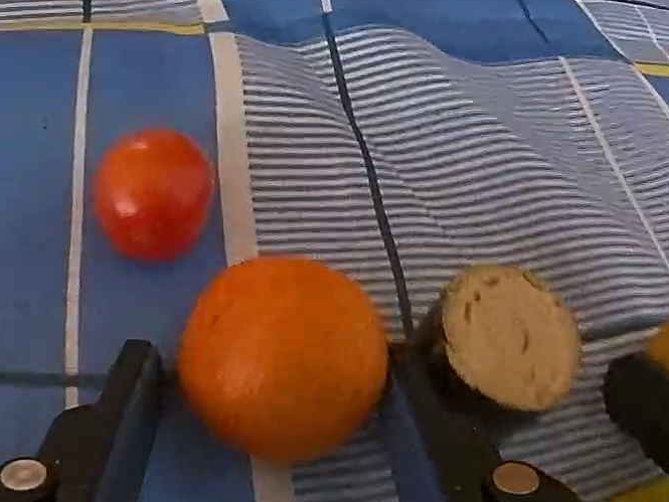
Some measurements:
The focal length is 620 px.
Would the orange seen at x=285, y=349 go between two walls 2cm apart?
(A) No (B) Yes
(A) No
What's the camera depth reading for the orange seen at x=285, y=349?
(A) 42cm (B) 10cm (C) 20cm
(B) 10cm
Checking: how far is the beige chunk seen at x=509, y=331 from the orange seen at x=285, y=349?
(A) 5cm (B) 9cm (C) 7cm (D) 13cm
(A) 5cm
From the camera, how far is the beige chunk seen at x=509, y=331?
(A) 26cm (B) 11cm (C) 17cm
(B) 11cm
